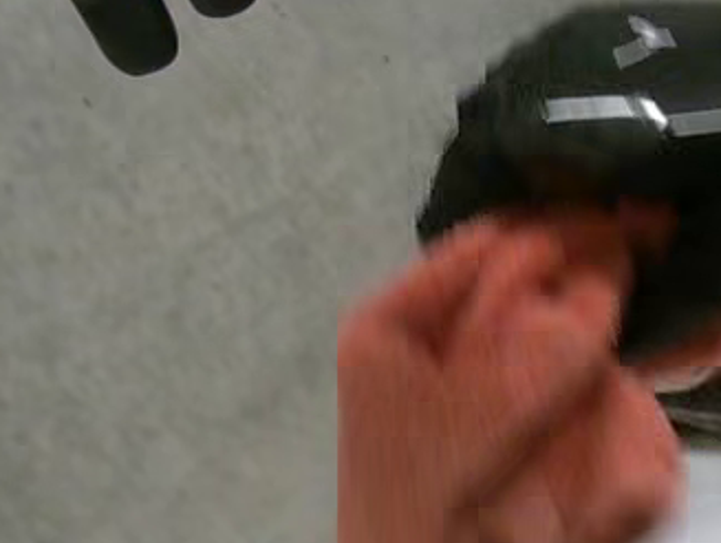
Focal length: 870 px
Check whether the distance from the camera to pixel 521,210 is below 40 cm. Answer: Yes
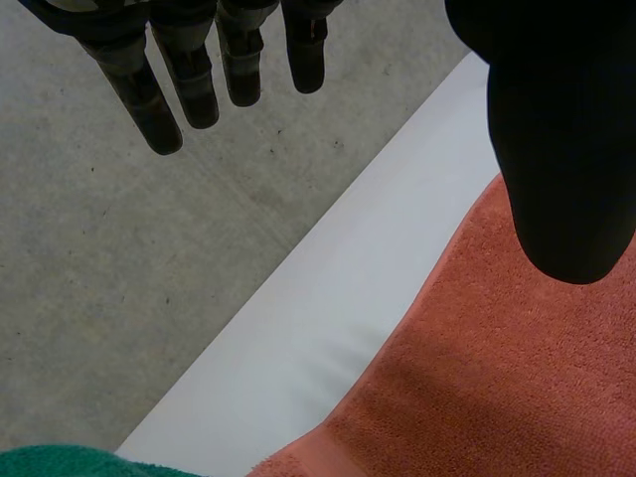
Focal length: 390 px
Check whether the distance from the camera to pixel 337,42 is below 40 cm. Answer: No
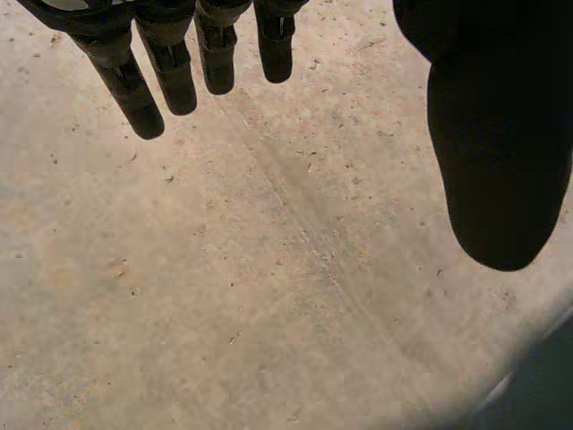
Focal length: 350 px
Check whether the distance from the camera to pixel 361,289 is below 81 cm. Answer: Yes
